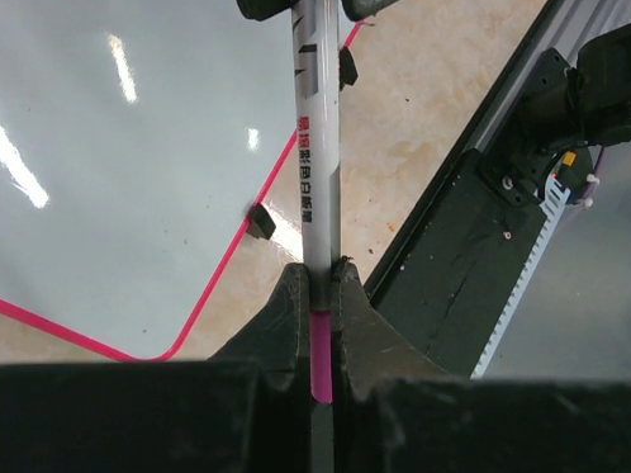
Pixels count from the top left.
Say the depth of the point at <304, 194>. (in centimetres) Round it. 13 centimetres, roughly.
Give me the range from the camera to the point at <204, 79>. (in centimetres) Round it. Roughly 30 centimetres from the viewpoint.
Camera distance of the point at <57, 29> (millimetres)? It's 224 millimetres away.
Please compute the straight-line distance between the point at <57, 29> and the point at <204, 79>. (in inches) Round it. roughly 4 inches
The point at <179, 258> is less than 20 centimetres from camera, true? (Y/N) N.
